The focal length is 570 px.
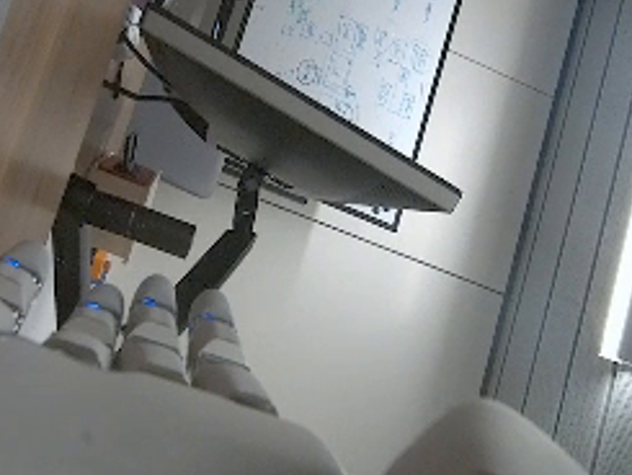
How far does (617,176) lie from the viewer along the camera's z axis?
2.167 m

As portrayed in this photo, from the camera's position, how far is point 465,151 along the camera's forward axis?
257.1 centimetres

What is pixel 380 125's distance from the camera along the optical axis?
221.6 cm

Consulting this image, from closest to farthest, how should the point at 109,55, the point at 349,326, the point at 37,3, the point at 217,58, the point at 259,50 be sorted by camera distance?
the point at 37,3 < the point at 109,55 < the point at 217,58 < the point at 259,50 < the point at 349,326

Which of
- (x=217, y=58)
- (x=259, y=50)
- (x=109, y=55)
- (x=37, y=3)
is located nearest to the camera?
(x=37, y=3)

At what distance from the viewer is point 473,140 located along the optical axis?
258.2cm

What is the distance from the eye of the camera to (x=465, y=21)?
8.506 feet

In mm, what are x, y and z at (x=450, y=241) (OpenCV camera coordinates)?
(575, 14, 2536)

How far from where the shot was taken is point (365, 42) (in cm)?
220.0

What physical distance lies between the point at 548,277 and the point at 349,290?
30.94 inches

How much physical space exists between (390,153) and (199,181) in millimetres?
1133

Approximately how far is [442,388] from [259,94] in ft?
7.063

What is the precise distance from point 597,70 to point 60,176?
2484mm

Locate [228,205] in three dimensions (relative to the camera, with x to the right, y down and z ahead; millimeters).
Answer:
(-352, -119, 2232)

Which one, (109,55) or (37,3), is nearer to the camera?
(37,3)

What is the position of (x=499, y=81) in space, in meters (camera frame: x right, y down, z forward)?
(0.812, -0.649, 2.625)

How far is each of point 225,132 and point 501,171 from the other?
85.34 inches

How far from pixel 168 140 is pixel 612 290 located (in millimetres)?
1543

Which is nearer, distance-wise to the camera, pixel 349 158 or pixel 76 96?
pixel 76 96

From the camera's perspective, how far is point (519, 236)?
2.618 m

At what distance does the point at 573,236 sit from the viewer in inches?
89.96

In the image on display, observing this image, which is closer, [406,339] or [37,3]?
[37,3]

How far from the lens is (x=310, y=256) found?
2371 millimetres
